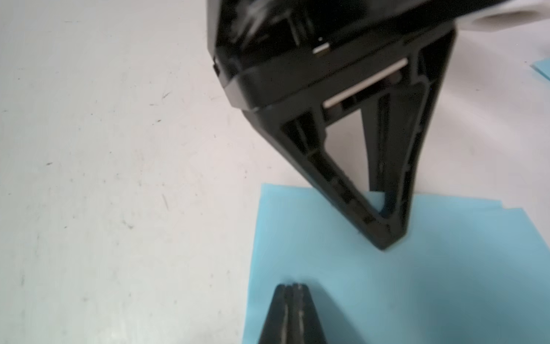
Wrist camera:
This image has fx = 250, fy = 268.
Query: Looking at this photo, what's the depth of the light-blue paper at x=466, y=281, in cm? Number only.
Result: 10.0
Query: In terms of distance to the camera, which is greater: the surface at x=516, y=235 or the surface at x=76, y=37?
Result: surface at x=76, y=37
Query: Checking: how far is the surface at x=486, y=334 from my camera right now, in cm? Number only.
Result: 9.1
Query: depth from camera for the surface at x=456, y=206
Measure in cm. Number only.
Result: 11.8
